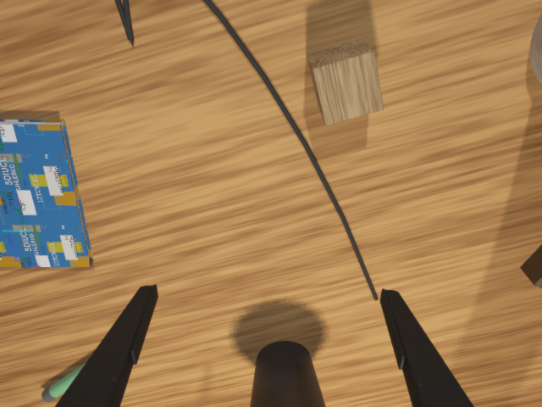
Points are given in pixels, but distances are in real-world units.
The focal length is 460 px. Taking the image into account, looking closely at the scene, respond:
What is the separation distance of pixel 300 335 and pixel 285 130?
0.23 metres

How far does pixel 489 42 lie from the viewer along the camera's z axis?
0.34 meters

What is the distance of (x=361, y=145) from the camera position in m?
0.37

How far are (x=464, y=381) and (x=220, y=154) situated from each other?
1.272 feet

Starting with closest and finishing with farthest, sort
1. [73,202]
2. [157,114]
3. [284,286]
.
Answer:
[157,114], [73,202], [284,286]

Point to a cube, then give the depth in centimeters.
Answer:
(345, 80), 30.4 centimeters

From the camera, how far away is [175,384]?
51.0 cm

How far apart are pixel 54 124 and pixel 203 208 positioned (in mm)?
132

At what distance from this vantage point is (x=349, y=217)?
0.41 m

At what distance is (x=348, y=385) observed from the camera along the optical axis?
0.52m

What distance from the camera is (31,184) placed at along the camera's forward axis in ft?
1.20

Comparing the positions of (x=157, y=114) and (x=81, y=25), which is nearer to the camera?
(x=81, y=25)

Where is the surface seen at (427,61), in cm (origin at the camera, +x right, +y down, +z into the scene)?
(11.4, -10.4, 34.0)

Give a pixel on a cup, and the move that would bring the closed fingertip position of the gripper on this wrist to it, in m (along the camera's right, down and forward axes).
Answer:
(285,377), offset (0.014, 0.135, 0.288)

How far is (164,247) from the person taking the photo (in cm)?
41.6

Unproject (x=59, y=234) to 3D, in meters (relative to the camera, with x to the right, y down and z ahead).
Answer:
(-0.178, 0.026, 0.392)

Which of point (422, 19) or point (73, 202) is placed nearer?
point (422, 19)

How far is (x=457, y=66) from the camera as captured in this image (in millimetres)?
343

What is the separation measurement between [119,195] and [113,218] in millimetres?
24
